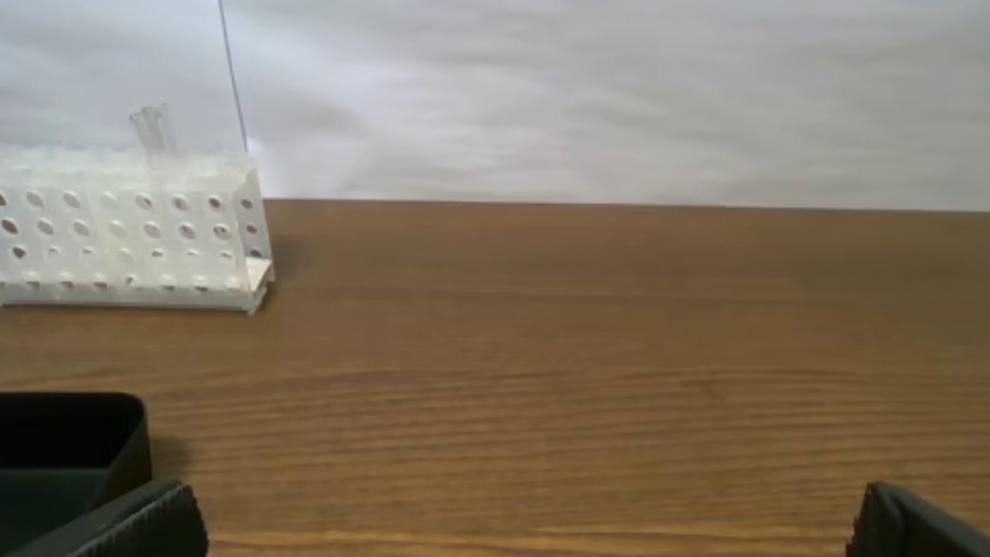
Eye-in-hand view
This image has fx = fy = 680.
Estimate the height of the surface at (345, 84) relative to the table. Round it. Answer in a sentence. Its height is 0.11 m.
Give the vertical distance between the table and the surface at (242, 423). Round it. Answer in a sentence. It's 0.00 m up.
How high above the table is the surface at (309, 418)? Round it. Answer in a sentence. It's 0.00 m up.
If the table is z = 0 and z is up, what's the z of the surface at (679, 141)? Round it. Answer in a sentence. Its height is 0.06 m.
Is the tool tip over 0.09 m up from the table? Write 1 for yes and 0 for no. 1
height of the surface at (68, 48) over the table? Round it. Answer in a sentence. It's 0.13 m up.
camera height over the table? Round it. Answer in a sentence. The camera is at 0.25 m.
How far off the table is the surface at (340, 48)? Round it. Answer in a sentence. It's 0.13 m up.
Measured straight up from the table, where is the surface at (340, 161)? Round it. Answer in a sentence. Its height is 0.04 m.
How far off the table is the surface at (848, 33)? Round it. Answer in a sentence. Its height is 0.16 m.
